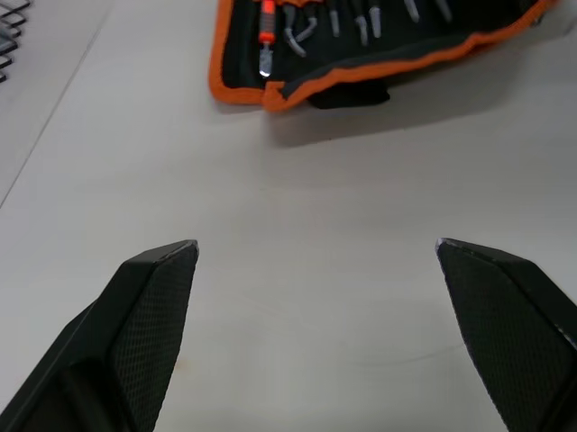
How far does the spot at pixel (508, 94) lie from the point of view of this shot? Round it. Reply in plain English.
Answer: About 17 cm from the camera.
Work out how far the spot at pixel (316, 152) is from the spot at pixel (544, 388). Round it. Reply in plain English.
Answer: That's roughly 14 cm.
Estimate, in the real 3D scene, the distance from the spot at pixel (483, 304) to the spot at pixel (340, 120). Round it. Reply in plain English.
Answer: Just about 13 cm.
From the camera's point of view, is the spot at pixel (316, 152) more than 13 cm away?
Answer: Yes
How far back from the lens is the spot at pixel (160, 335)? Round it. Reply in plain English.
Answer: I'd estimate 8 cm.
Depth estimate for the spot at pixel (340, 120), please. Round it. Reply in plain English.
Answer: I'd estimate 19 cm.
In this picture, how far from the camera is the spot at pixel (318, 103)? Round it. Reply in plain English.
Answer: Around 20 cm.
